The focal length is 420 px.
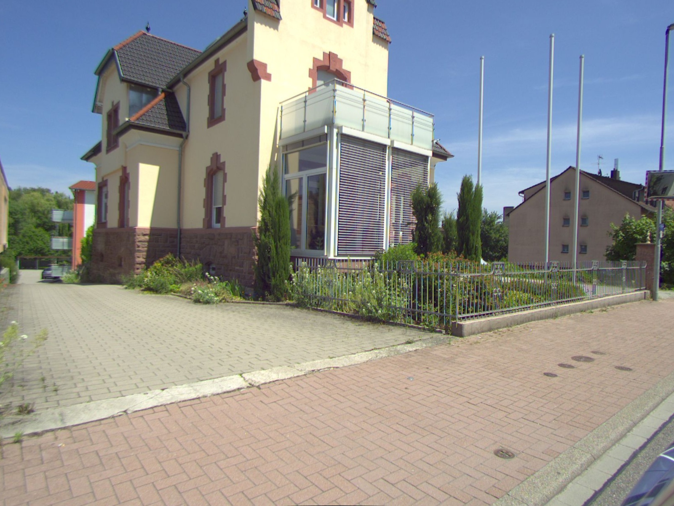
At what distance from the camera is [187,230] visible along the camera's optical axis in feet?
55.2

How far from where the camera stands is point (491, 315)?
7320 millimetres

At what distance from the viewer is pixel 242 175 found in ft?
44.2

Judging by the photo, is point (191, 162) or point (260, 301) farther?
point (191, 162)

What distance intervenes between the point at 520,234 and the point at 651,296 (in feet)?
123

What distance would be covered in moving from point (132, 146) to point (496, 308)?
15440mm

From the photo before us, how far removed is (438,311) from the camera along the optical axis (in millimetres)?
7866

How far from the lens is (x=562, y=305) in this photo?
896 centimetres

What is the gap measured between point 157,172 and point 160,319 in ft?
34.6

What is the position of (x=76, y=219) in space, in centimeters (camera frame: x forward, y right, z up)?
(4670, -2913, 354)

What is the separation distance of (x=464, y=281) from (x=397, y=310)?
133 centimetres

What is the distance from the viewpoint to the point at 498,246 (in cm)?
7369

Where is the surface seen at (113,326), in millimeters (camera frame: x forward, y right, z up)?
(7328, -3906, -1237)

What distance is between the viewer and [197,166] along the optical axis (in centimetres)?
1631

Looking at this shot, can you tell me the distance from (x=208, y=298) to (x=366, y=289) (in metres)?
4.75

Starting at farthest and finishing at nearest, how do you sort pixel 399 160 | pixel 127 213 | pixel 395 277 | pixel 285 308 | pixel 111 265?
pixel 111 265 > pixel 127 213 > pixel 399 160 > pixel 285 308 > pixel 395 277

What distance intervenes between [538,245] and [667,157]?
3659cm

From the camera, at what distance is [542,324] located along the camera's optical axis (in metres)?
7.90

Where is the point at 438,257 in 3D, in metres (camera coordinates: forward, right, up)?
(9.17, 2.22, -0.08)

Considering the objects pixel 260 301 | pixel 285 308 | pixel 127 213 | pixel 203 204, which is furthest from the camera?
pixel 127 213

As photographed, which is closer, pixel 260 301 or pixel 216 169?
pixel 260 301

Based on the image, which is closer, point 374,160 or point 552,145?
point 552,145

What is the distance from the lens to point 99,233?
2147cm
